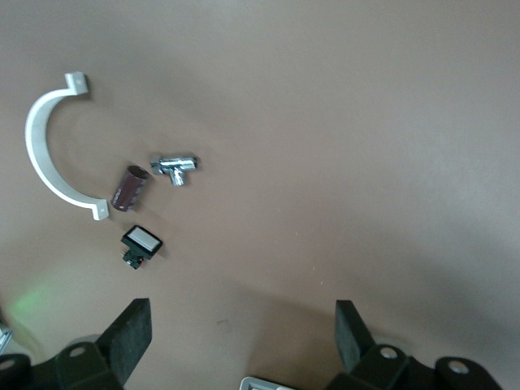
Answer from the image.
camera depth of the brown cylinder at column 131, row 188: 42.4 centimetres.
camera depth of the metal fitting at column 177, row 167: 40.9 centimetres.
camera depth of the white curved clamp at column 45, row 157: 44.8 centimetres.
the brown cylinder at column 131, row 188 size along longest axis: 6.7 centimetres.
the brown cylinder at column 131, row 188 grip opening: 2.9 centimetres.
